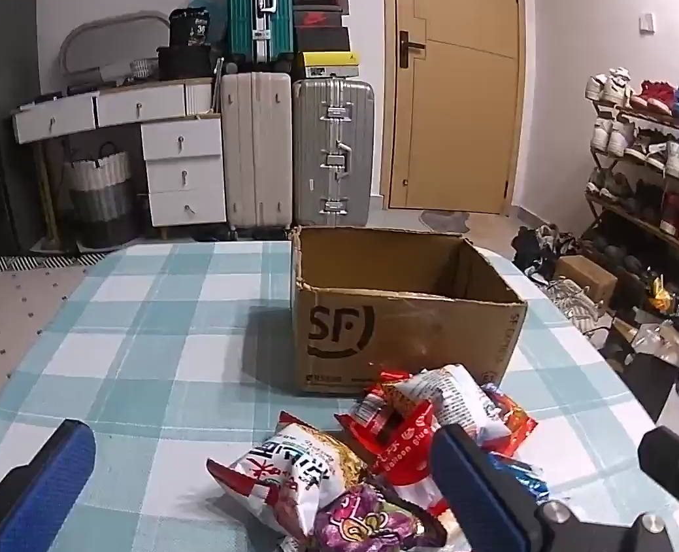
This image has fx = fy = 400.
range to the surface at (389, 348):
333 mm.
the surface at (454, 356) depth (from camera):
340 mm.
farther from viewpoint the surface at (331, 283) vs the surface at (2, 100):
The surface at (2, 100).
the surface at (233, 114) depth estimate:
1569 mm.
